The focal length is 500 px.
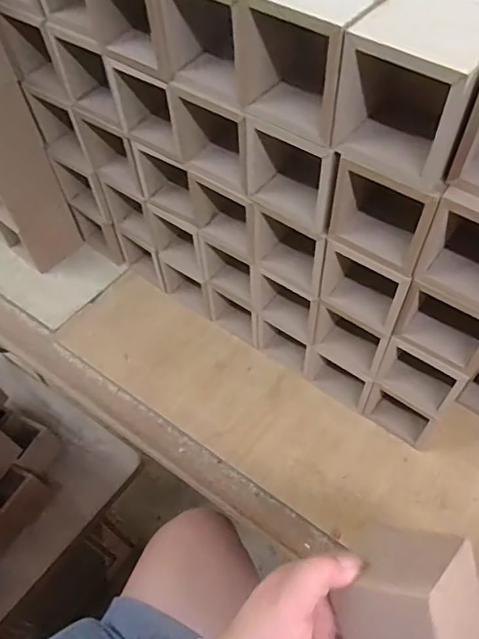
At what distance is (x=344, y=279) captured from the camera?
0.391 meters

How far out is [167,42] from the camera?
32.4cm

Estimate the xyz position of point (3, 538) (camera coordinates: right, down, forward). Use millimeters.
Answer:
(-308, 289, 637)

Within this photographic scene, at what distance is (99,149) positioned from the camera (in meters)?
0.474

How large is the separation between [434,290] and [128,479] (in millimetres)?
540

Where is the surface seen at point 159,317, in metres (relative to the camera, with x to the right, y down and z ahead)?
(-0.083, 0.002, 0.534)

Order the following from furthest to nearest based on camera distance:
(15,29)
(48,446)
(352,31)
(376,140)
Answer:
(48,446)
(15,29)
(376,140)
(352,31)

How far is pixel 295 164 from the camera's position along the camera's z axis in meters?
0.365

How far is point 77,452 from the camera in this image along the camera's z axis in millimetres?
734

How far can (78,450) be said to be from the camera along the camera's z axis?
735 millimetres

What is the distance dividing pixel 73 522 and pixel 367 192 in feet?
1.898

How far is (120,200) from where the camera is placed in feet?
1.697

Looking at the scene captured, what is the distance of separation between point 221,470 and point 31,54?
385 millimetres

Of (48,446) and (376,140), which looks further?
(48,446)

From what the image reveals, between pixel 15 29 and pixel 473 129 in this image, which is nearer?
pixel 473 129

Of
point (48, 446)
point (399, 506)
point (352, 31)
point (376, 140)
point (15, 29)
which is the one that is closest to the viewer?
point (352, 31)

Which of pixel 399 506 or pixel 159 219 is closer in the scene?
pixel 399 506

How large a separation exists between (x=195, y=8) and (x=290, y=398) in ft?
0.997

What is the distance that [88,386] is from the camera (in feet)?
1.629

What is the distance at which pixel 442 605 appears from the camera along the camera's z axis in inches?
9.03

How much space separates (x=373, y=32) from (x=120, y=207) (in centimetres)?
33.4

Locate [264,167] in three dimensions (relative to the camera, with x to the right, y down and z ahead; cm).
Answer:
(1.8, -9.9, 34.9)
